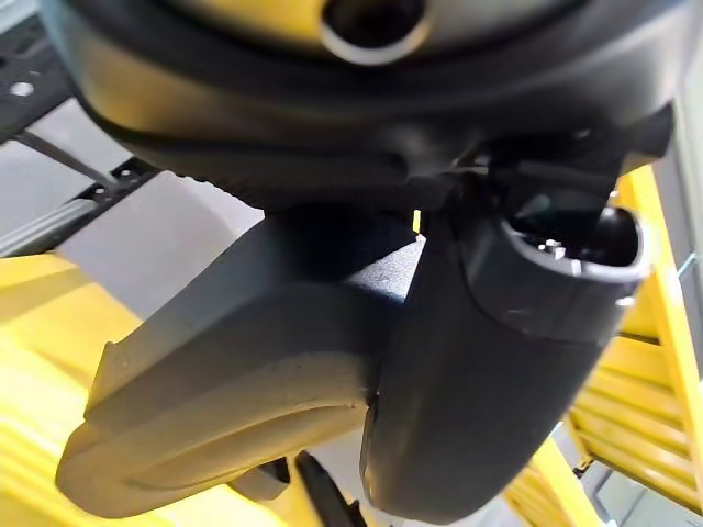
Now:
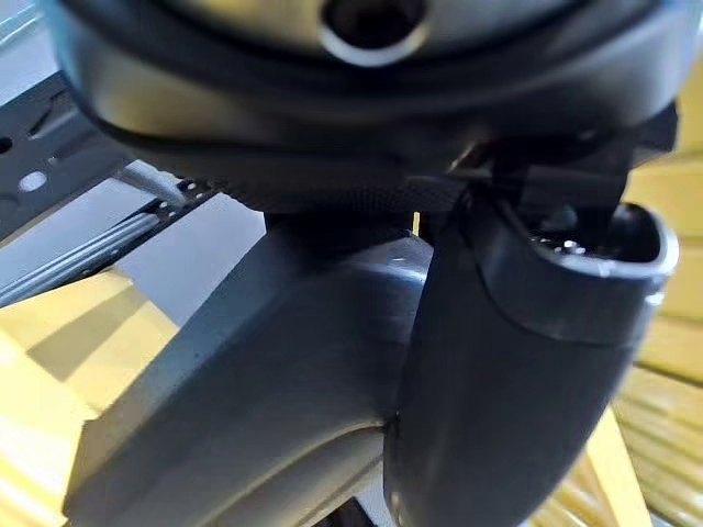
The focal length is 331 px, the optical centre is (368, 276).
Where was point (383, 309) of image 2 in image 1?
moved
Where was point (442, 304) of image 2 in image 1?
on the gripper
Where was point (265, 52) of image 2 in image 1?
on the gripper
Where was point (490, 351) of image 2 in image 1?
on the gripper
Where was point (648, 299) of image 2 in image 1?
on the gripper
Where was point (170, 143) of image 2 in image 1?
on the gripper
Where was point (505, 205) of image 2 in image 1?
on the gripper
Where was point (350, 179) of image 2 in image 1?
on the gripper
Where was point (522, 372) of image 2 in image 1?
on the gripper
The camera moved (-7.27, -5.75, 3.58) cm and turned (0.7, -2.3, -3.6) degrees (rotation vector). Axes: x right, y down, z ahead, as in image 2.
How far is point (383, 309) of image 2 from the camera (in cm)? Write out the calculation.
Same point in image 1: it moved, so can't triangulate
Depth ≈ 9.0 cm
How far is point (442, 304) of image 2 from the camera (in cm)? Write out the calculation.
Same point in image 1: it moves with the camera, so can't triangulate
Depth ≈ 7.5 cm
